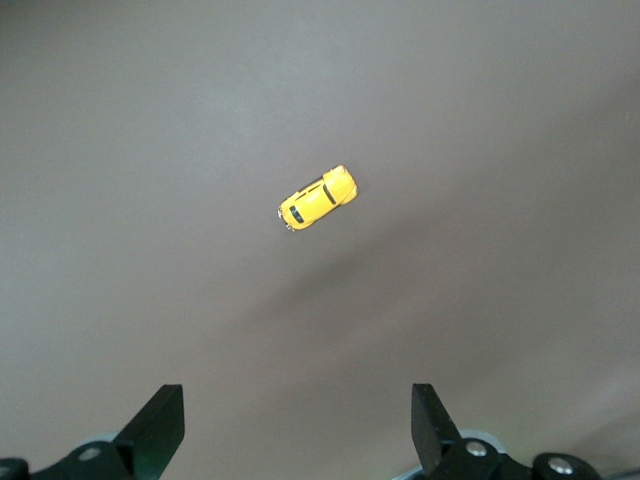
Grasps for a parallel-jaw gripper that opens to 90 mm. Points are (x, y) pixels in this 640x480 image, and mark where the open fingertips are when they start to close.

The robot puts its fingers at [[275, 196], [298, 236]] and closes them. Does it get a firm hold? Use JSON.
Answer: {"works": false, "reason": "slips"}

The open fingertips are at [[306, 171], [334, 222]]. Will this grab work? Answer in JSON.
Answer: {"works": true}

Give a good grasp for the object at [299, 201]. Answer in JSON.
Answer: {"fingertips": [[304, 178], [328, 219]]}

